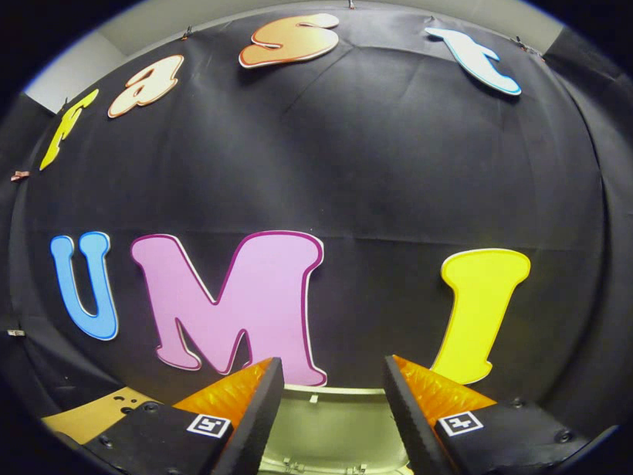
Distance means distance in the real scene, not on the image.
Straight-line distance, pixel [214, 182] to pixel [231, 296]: 191 millimeters.
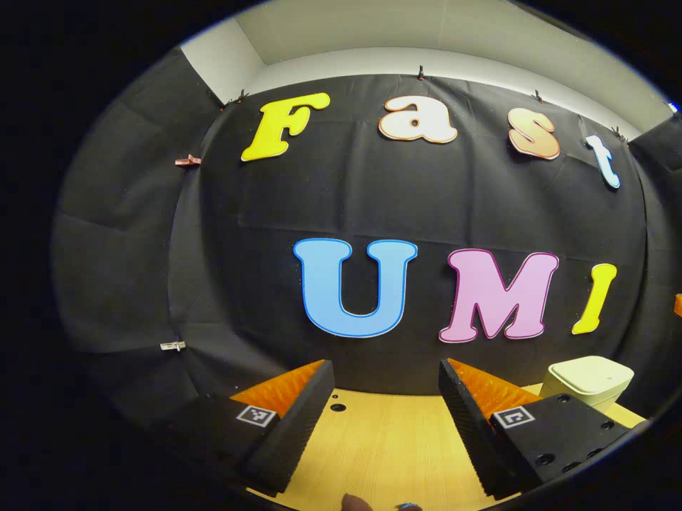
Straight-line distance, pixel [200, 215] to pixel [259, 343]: 534 millimeters.
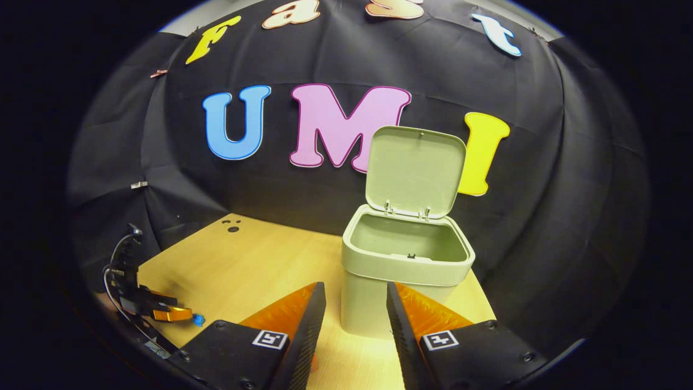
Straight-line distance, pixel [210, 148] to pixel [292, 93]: 413 millimeters.
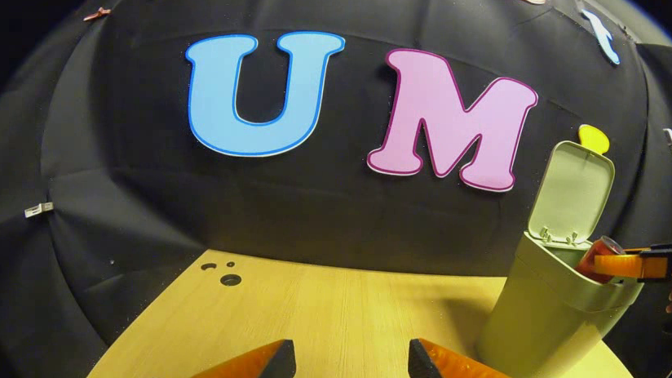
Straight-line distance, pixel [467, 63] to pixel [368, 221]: 457 millimeters.
